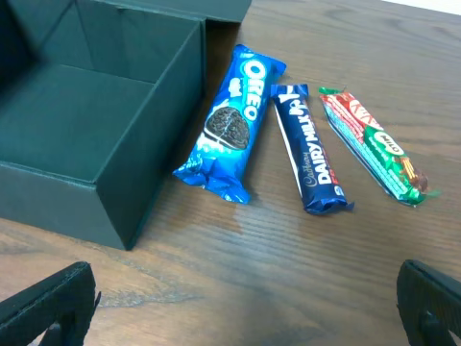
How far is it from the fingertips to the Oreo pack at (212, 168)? Around 13 cm to the Oreo pack at (212, 168).
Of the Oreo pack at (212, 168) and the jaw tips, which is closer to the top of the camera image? The Oreo pack at (212, 168) is closer to the top edge than the jaw tips.
